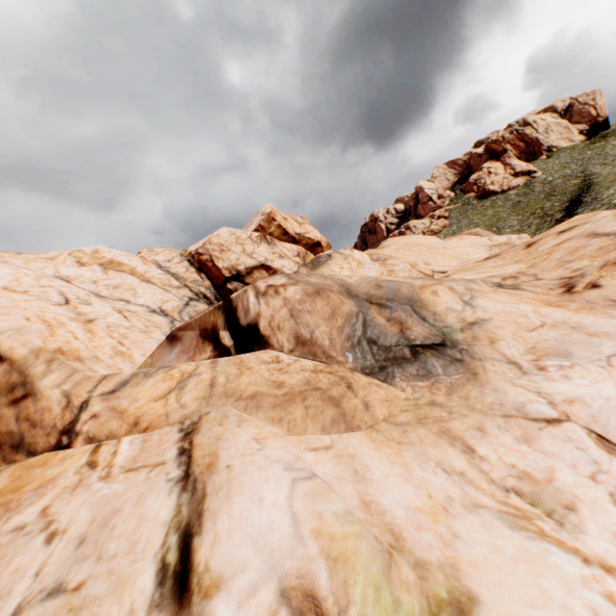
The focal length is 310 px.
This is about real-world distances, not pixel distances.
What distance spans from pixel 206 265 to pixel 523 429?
20.0m

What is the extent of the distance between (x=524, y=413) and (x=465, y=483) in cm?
238

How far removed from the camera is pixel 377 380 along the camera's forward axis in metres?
8.51

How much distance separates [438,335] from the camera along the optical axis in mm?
9734

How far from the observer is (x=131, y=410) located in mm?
6883

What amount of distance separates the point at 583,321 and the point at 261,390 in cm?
949

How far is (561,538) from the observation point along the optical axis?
4488 mm

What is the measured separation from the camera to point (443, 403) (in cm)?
743

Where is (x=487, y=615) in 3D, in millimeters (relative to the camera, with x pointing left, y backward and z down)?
(-2049, -3516, 3510)

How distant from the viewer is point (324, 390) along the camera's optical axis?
7.74m

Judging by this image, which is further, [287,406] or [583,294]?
[583,294]

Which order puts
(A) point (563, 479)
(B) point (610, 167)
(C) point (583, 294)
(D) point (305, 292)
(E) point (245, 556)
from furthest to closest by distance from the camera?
(B) point (610, 167)
(C) point (583, 294)
(D) point (305, 292)
(A) point (563, 479)
(E) point (245, 556)

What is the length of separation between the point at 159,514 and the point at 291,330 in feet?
18.8

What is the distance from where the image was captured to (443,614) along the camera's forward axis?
12.0ft

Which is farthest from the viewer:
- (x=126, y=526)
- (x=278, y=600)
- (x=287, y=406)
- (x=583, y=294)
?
(x=583, y=294)

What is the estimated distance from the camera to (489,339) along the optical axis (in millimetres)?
9406

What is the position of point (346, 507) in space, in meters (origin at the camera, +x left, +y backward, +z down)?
(-0.54, -4.27, 2.77)

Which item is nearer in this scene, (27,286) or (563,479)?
(563,479)

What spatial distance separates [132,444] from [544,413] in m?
8.69

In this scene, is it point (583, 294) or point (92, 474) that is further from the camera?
point (583, 294)

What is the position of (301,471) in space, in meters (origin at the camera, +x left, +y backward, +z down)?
(0.09, -4.66, 2.47)

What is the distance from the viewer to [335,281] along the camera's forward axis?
434 inches

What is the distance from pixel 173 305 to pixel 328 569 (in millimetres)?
17025
